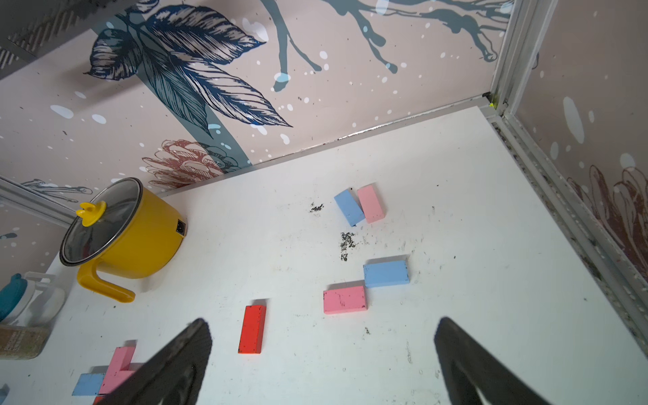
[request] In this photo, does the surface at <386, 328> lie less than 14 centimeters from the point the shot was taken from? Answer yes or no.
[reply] No
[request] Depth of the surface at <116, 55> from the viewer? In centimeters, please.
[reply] About 39.4 centimeters.
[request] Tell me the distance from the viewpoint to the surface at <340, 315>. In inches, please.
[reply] 12.9 inches.
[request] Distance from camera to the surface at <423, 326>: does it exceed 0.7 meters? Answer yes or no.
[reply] No
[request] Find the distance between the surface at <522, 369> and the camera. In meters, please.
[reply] 0.242 meters, roughly.
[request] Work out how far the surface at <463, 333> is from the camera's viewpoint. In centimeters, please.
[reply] It's 8.1 centimeters away.
